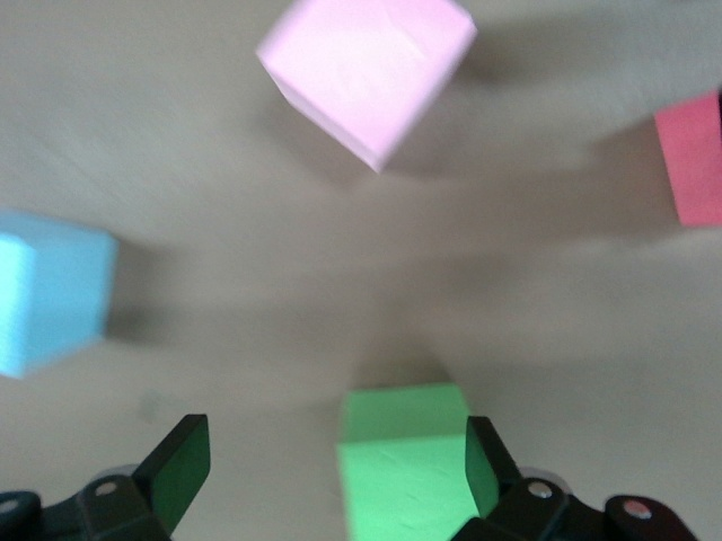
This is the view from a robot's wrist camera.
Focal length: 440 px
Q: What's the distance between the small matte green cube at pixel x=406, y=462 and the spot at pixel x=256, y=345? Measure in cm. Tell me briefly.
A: About 10.4cm.
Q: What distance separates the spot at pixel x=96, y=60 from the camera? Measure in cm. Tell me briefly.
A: Estimated at 22.4cm.
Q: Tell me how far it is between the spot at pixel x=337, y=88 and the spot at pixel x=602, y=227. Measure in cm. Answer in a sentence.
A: The distance is about 15.9cm.
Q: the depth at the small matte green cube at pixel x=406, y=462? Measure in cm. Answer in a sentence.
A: That's 19.1cm.
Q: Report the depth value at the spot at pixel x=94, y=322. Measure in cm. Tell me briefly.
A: Depth: 23.9cm.
